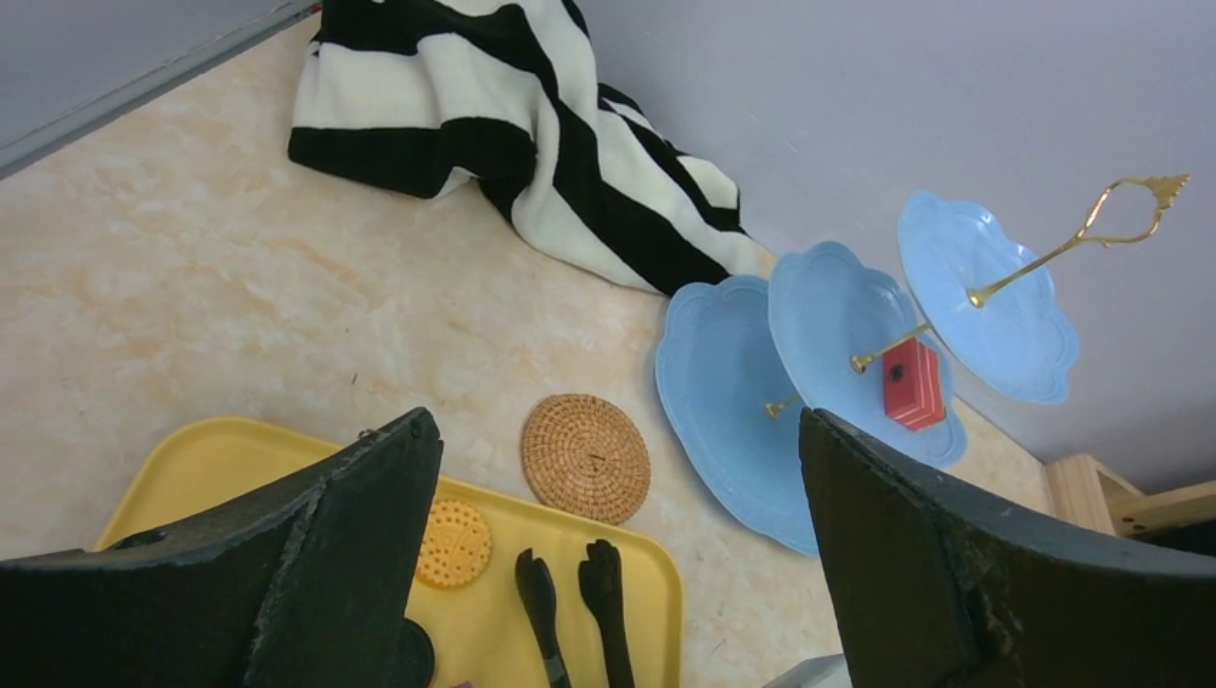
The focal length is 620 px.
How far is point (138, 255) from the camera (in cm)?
34.7
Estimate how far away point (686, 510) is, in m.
0.46
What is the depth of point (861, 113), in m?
0.59
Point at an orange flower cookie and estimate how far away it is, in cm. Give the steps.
Location: (458, 545)
Endpoints: (446, 588), (467, 504)
Span in pixels = √((467 − 446)² + (588 − 504)²) = 87 px
Physical span ≈ 4.5 cm
Distance = focal length × physical span ÷ span in pixels = 620 × 4.5 ÷ 87 = 32.1 cm
